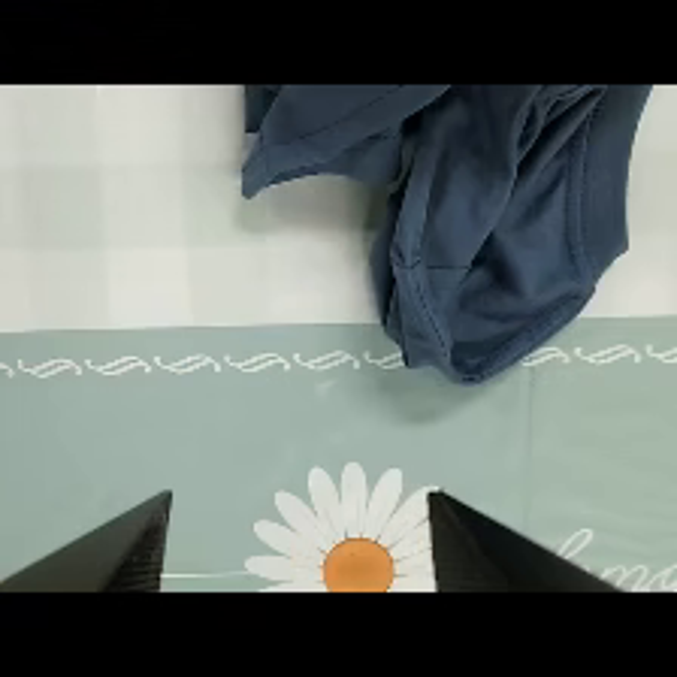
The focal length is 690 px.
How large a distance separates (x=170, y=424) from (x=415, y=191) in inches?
6.70

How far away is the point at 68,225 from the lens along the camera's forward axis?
1.143ft

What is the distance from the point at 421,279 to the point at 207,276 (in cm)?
10.8

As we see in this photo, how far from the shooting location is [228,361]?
35.9 centimetres

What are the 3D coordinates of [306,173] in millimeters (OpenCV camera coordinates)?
(6, -97, 331)

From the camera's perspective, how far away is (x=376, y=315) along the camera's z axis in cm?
35.5

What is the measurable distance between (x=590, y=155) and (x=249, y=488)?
236 millimetres

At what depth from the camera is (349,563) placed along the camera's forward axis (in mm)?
376

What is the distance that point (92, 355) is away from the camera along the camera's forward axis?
1.179 ft

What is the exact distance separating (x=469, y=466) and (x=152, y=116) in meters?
0.24

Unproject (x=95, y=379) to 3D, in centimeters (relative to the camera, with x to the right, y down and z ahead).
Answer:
(-10.4, 0.1, 36.2)

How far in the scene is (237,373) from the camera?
360 mm

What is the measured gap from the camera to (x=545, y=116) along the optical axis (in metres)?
0.32

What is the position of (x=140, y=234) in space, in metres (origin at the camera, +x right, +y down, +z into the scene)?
(-0.077, -0.072, 0.349)

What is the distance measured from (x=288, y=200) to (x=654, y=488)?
24.6 centimetres

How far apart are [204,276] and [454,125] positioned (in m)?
0.14

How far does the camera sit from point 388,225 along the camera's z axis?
13.40 inches

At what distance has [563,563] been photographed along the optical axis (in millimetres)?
144
